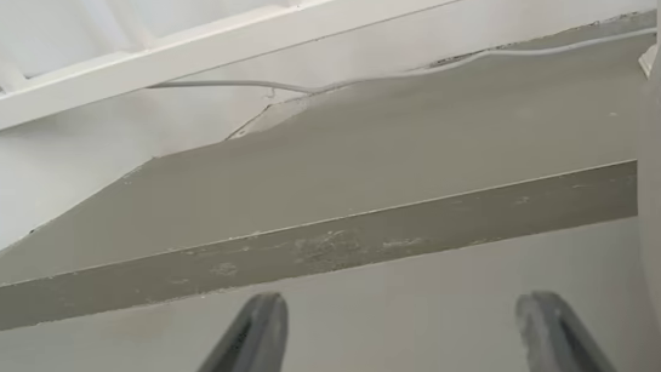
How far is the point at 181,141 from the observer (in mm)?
1008

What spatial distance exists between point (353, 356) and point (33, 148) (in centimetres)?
57.6

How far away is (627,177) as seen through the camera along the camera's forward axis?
22.97 inches

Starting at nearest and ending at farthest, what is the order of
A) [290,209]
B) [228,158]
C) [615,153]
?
[615,153] < [290,209] < [228,158]

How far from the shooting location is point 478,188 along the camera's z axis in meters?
0.627

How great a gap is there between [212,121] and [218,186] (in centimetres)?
22.1

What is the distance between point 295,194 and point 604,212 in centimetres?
36.2

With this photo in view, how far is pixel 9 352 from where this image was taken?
83.3 centimetres

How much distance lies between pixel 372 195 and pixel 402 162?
6.3 cm

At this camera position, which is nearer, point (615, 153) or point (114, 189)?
point (615, 153)

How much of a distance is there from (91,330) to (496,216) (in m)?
0.549

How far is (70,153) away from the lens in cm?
92.2

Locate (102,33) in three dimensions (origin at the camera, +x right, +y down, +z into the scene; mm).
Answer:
(-316, -212, 899)

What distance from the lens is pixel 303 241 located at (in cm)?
70.0

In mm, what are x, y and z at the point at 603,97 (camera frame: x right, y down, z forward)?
(317, -103, 675)

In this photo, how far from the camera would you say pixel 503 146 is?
2.203 ft

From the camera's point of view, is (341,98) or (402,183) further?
(341,98)

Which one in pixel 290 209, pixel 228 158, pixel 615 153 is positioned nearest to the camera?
pixel 615 153

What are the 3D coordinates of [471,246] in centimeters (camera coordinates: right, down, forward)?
(16.3, 6.9, 66.4)

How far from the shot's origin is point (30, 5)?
2.764ft

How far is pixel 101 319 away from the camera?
0.813m

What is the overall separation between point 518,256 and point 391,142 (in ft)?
0.749

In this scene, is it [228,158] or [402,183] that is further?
[228,158]
